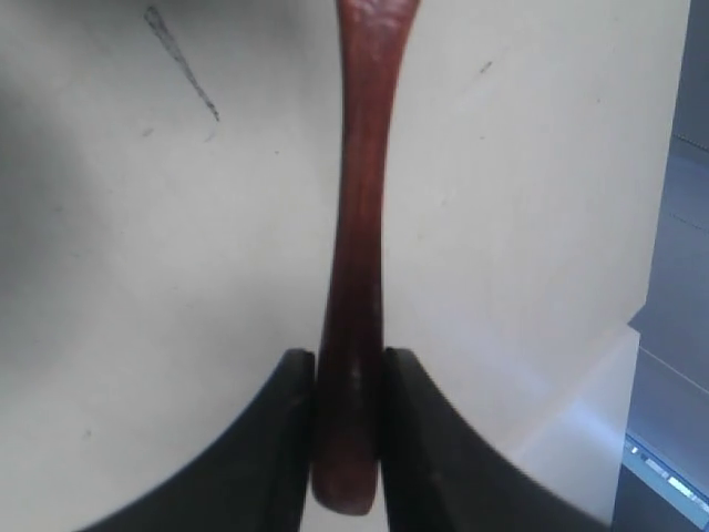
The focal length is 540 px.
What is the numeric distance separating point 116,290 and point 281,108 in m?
0.089

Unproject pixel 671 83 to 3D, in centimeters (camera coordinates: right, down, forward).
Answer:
(22.3, -11.1, 38.5)

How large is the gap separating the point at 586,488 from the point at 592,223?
2.137ft

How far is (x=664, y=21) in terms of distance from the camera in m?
0.337

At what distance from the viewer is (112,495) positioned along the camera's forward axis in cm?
24.8

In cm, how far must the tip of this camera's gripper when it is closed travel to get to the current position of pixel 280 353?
15.6

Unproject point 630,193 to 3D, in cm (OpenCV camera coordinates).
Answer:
(21.9, -3.9, 43.5)

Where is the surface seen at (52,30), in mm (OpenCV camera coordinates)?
(-80, -57, 147)

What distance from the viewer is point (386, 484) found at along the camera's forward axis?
0.344 feet

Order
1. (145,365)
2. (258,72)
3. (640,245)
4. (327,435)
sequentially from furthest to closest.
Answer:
(640,245), (145,365), (258,72), (327,435)

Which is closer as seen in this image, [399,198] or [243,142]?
[243,142]

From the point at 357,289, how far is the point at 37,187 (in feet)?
0.382

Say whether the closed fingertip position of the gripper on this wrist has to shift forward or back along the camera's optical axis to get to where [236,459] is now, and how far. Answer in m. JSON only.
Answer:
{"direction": "back", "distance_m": 0.045}

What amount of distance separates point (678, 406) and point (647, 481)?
1.848 ft

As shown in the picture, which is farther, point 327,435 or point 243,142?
point 243,142

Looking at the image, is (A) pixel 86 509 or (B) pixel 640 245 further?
(B) pixel 640 245

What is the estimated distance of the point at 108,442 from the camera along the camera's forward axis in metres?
0.231

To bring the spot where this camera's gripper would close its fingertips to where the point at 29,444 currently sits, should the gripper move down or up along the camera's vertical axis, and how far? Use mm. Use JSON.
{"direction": "down", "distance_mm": 44}

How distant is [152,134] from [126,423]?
12.8 cm

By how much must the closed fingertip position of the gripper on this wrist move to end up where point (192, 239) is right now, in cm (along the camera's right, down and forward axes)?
(-6.0, -3.3, 8.6)

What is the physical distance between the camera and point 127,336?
21.1 cm

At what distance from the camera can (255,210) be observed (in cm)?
21.7

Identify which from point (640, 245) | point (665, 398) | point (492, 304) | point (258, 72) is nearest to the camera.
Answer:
point (258, 72)

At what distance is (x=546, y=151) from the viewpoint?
32.8 cm

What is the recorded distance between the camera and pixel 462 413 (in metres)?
0.445

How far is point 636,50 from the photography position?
334mm

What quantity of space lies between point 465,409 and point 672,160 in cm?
58.2
